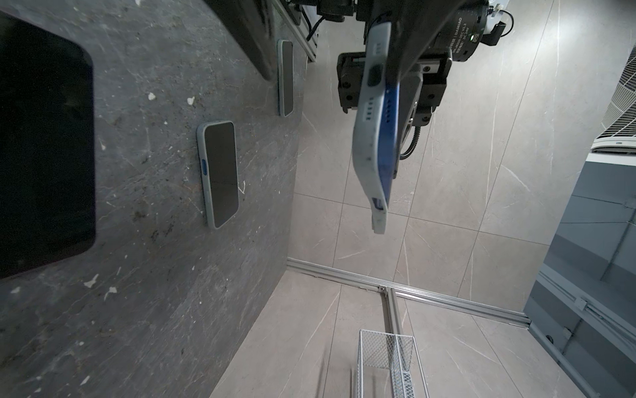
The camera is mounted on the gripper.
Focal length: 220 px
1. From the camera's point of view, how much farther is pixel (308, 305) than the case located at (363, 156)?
667 millimeters
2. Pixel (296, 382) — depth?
520 millimeters
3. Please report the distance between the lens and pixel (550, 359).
703 millimeters
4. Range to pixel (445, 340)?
708 millimeters
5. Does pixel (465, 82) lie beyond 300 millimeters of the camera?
Yes
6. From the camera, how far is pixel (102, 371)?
220 millimeters
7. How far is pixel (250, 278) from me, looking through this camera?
542 millimeters
